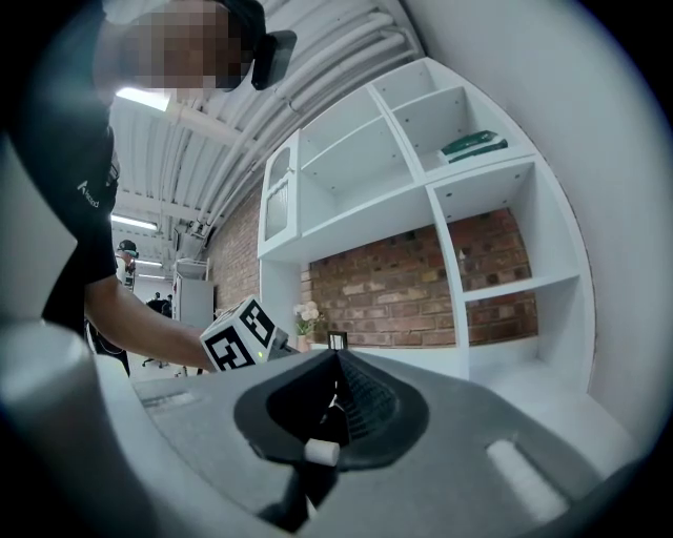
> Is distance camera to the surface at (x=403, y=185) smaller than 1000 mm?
yes
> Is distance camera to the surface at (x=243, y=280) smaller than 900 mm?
no
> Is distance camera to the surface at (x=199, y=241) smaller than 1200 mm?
no
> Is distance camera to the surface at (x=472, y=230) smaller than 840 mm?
yes
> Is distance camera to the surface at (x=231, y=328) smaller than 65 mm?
no
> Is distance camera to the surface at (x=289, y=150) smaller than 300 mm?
no
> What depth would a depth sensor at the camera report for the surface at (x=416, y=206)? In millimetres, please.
405
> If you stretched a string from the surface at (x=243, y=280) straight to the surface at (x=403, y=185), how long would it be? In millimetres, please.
1660
